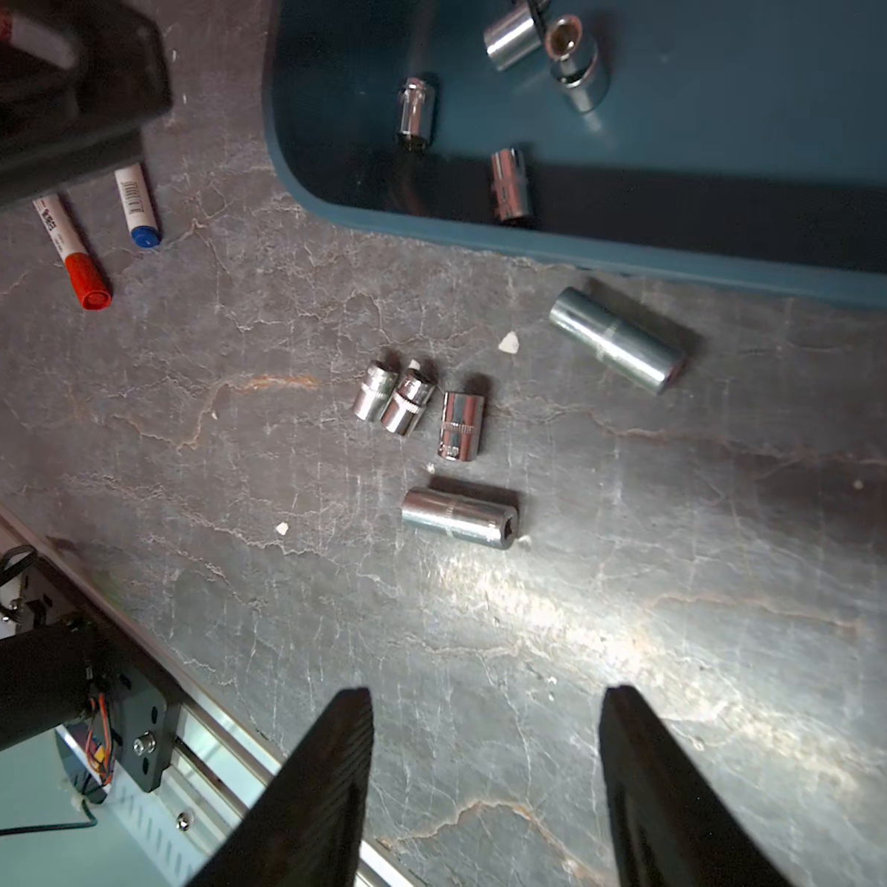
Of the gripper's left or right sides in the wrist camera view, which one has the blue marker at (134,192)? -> left
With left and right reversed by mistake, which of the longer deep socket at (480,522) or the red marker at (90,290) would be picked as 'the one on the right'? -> the red marker
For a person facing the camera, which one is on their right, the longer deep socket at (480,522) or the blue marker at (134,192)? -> the blue marker
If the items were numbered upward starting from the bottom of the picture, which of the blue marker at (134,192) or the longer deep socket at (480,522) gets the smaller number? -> the longer deep socket
